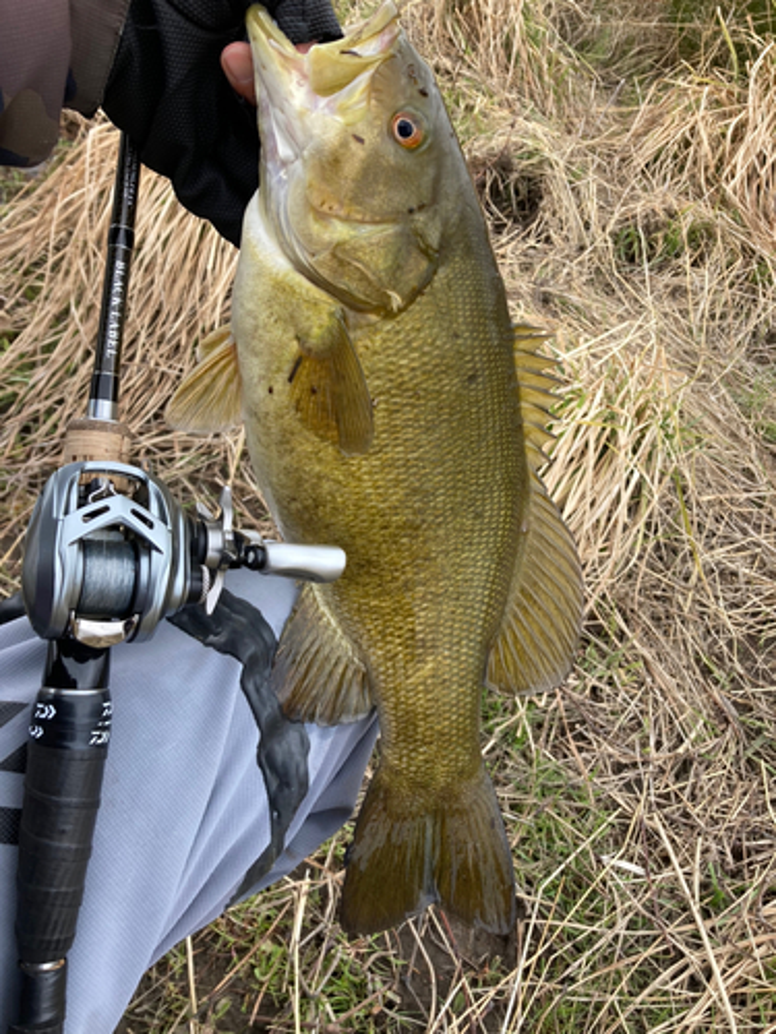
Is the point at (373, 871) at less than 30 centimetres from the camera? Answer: No
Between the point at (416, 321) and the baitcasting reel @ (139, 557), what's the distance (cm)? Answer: 16.5 centimetres
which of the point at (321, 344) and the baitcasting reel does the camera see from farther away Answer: The point at (321, 344)
